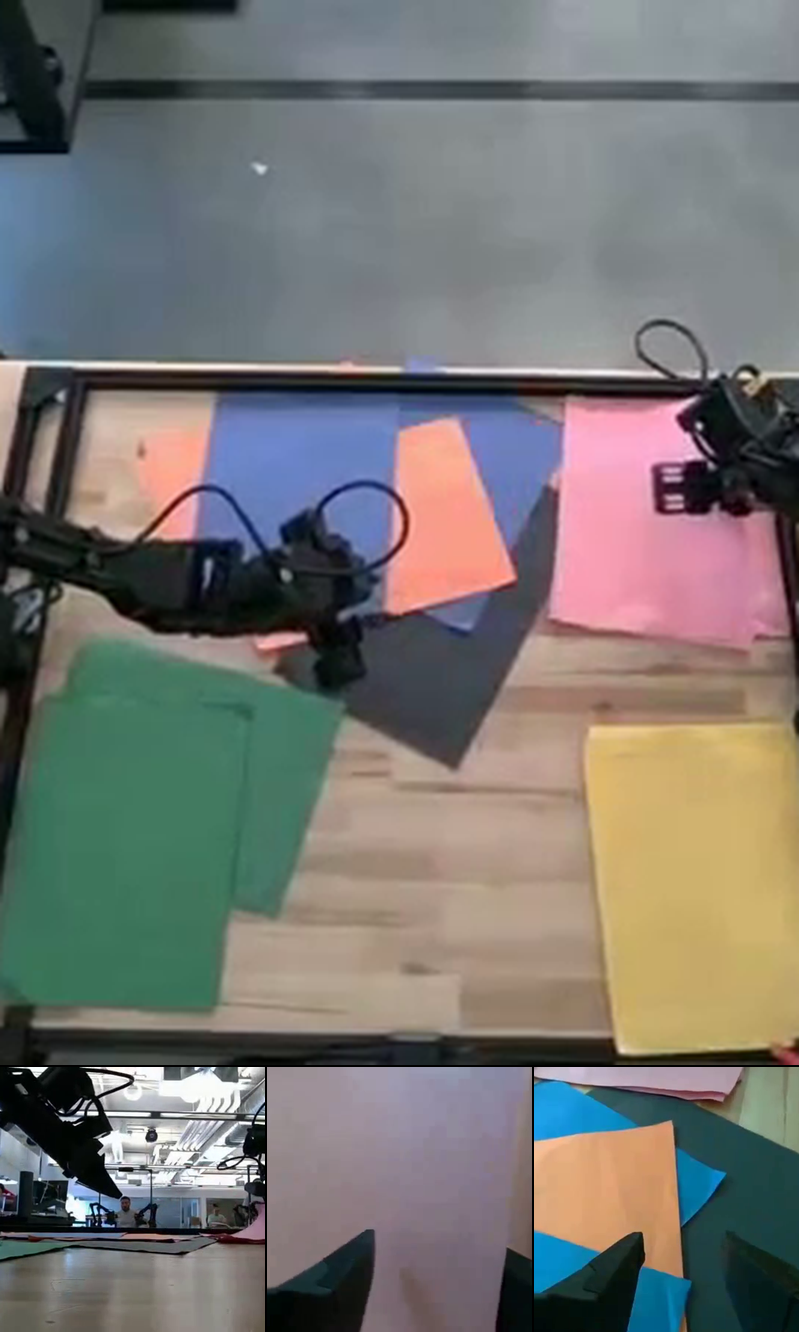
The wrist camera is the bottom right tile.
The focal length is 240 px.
Camera-to-dark grey sheet at x=789, y=1207 range? Give it in inches. Digits only. 7.8
Give the 3D distance separating the dark grey sheet at x=789, y=1207 and the orange sheet at x=579, y=1188. Give it in inches. Digits only. 7.3
What is the depth value of the orange sheet at x=579, y=1188? Give it in inches. Digits only. 9.1
Tell me how far it is between the spot at pixel x=648, y=1253 and the spot at pixel x=542, y=1267. Give it in inches. Digits only. 3.5
distance camera the spot at pixel x=542, y=1267
Give it in inches. Digits only. 7.6
Please report the distance between the lens and the spot at pixel x=765, y=1245. Give it in inches. Digits only. 7.2
Which of the spot at pixel x=776, y=1271 and the spot at pixel x=705, y=1206 is at the front, depth-wise? spot at pixel x=776, y=1271
distance camera the spot at pixel x=648, y=1253
Give it in inches. Digits only. 7.5
